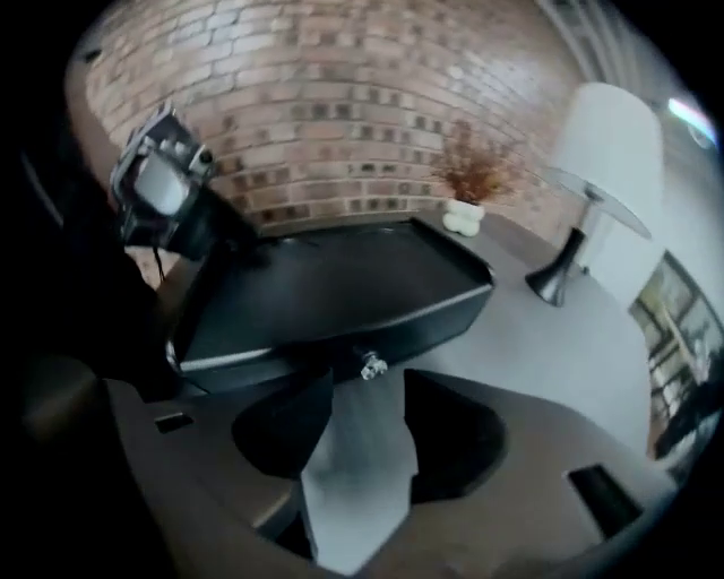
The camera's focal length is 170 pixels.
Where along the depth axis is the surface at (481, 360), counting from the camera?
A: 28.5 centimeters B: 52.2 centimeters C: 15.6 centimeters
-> C
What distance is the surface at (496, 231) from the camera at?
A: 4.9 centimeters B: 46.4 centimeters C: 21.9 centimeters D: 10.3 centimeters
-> B
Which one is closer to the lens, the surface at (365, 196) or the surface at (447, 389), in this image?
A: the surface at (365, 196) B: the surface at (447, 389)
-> B
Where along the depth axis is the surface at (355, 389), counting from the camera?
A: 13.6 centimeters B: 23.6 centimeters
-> A
